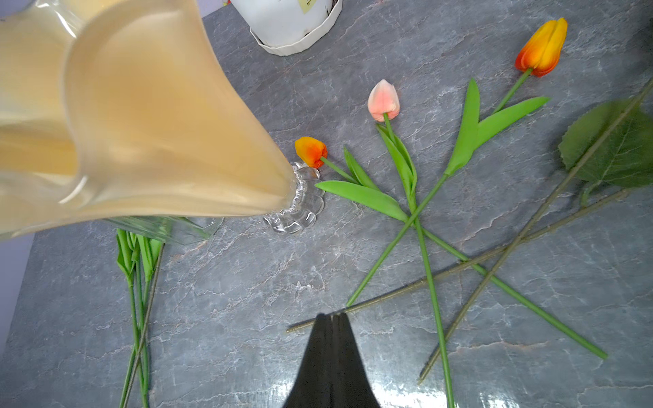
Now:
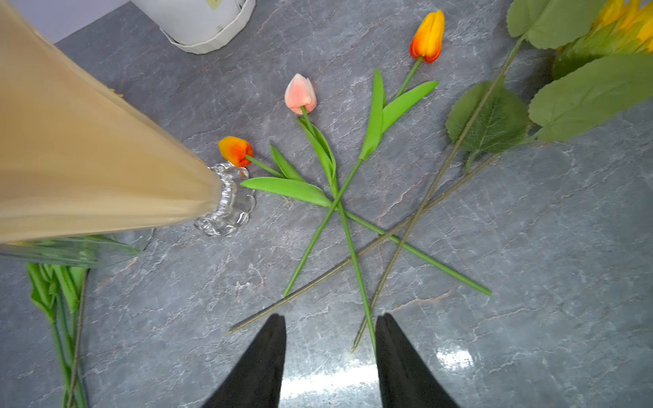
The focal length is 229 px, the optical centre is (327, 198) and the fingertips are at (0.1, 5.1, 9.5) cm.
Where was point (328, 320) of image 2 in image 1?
[391, 342]
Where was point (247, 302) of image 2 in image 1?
[306, 304]
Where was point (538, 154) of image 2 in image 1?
out of view
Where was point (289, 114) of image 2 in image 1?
[367, 120]
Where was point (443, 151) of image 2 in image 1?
[548, 176]
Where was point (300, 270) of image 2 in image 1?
[366, 283]
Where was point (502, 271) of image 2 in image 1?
[623, 332]
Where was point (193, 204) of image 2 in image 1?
[274, 199]
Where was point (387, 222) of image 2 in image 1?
[471, 248]
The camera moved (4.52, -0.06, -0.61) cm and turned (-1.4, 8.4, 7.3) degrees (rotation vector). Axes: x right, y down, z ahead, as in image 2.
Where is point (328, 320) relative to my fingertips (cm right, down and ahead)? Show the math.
In image 1: (391, 342)
Lens distortion: small
Corrected for the turn = (391, 342) rotated by (1.4, -8.4, -7.3) degrees = (372, 323)
Shift in x = 372 - 328 = 44 px
Pixels from centre = 372 - 327 = 45 px
Depth = (focal length × move right - pixels from centre × move ahead) / shift = (229 × 4.52 - 45 × (-0.61)) / 44 = (1035.08 - (-27.45)) / 44 = 1062.53 / 44 = 24.1 cm
Right of the camera ≈ 0.0 cm
Down from the camera ≈ 12.0 cm
Offset = (right, down, depth) - fingertips = (0.0, 12.0, 24.1) - (0.1, 5.1, 9.5) = (-0.1, 6.9, 14.6) cm
Would closing now pinch that exact spot? no
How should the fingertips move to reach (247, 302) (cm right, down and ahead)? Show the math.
In image 1: (306, 304)
Lens distortion: small
Corrected for the turn = (306, 304) rotated by (1.4, -8.4, -7.3) degrees = (286, 303)
Shift in x = 286 - 247 = 39 px
Pixels from centre = 286 - 327 = -41 px
Depth = (focal length × move right - pixels from centre × move ahead) / shift = (229 × 4.52 - (-41) × (-0.61)) / 39 = (1035.08 - 25.01) / 39 = 1010.07 / 39 = 25.9 cm
Right of the camera ≈ -9.2 cm
Down from the camera ≈ 11.0 cm
Offset = (right, down, depth) - fingertips = (-9.2, 11.0, 25.9) - (0.1, 5.1, 9.5) = (-9.3, 5.9, 16.4) cm
Would closing now pinch that exact spot? no
